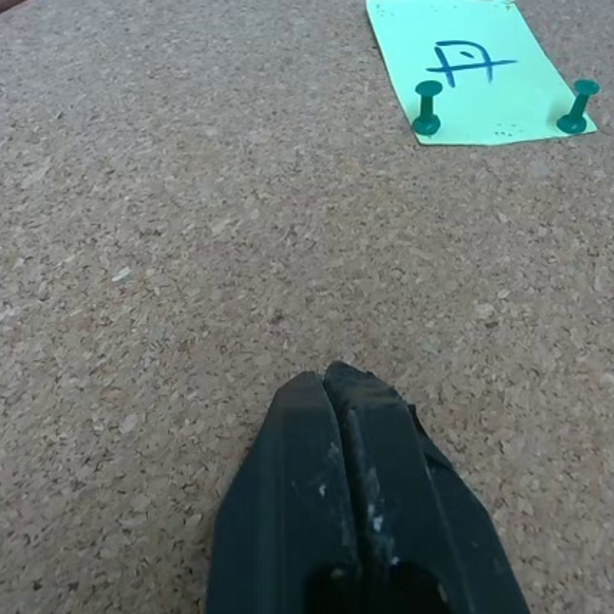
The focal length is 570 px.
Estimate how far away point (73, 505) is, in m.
0.094
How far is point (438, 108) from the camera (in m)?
0.161
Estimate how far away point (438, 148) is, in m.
0.151
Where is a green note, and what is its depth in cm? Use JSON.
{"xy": [505, 93], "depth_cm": 16.7}
